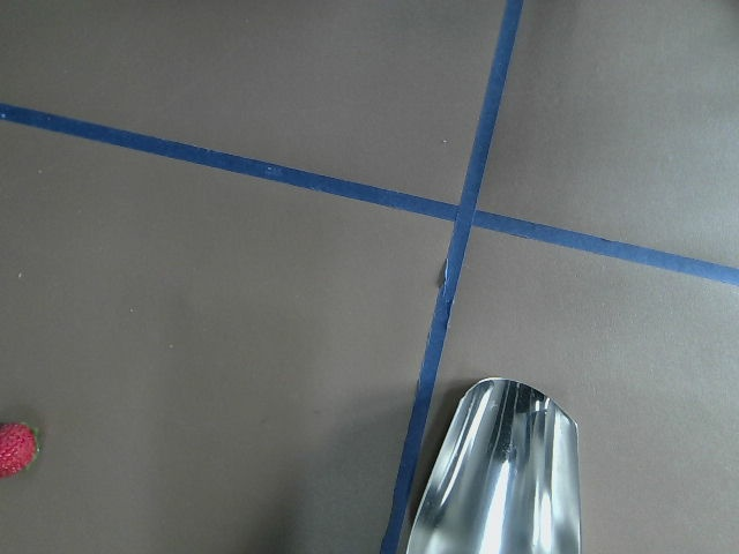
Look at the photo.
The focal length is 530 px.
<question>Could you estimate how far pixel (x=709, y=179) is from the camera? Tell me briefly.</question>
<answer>About 32.8 cm.</answer>
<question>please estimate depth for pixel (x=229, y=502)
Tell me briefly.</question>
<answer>Around 33.0 cm.</answer>
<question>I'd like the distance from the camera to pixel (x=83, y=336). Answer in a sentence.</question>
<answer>That's 32.6 cm.</answer>
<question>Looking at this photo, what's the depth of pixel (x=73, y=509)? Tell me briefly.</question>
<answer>Somewhere near 32.8 cm.</answer>
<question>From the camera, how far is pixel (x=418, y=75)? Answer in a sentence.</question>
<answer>The depth is 32.4 cm.</answer>
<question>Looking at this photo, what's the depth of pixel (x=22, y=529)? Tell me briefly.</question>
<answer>About 32.8 cm.</answer>
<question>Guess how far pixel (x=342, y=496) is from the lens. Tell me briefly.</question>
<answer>About 33.0 cm.</answer>
